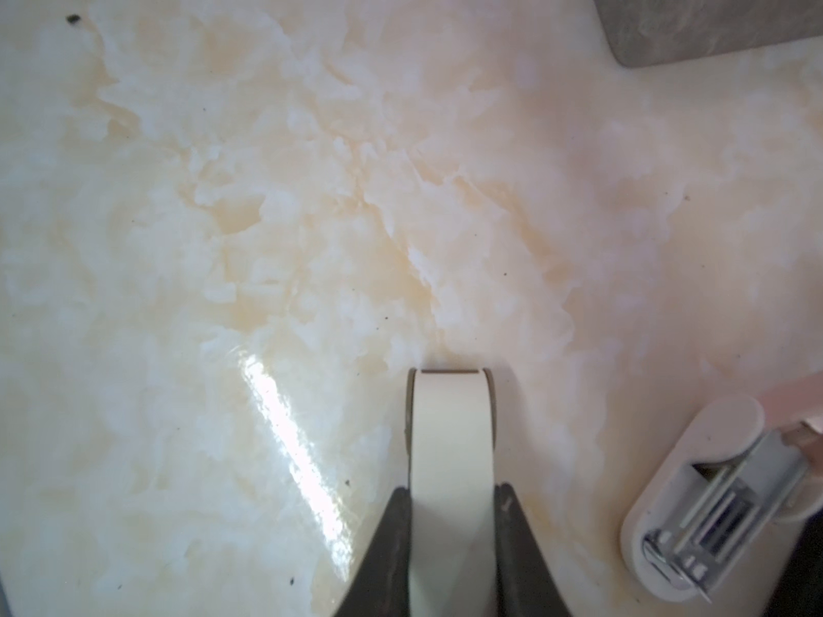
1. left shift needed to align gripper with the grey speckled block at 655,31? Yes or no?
No.
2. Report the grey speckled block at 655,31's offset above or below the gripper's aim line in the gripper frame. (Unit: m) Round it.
0.12 meters up.
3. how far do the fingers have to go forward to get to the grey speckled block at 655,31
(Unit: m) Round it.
0.10 meters.
